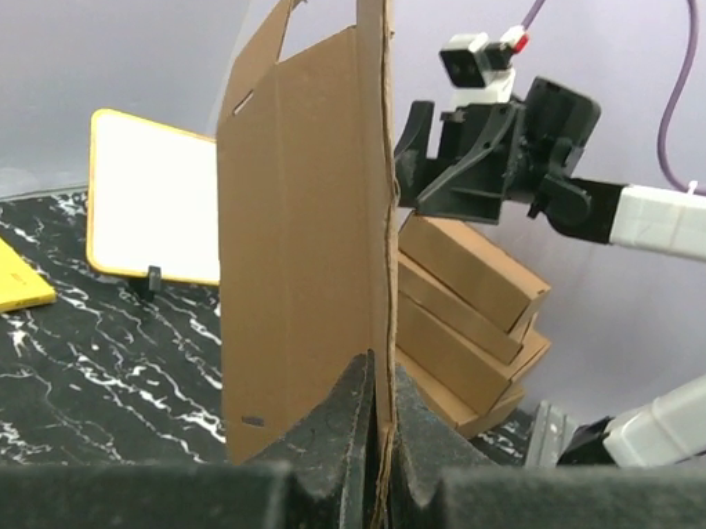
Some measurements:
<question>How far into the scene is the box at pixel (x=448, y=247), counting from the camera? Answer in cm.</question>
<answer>65cm</answer>
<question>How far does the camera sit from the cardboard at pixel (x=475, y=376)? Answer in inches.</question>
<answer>25in</answer>
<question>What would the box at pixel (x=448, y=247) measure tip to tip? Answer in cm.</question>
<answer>19cm</answer>
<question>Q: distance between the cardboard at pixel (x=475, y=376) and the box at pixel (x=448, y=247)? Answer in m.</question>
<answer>0.16m</answer>
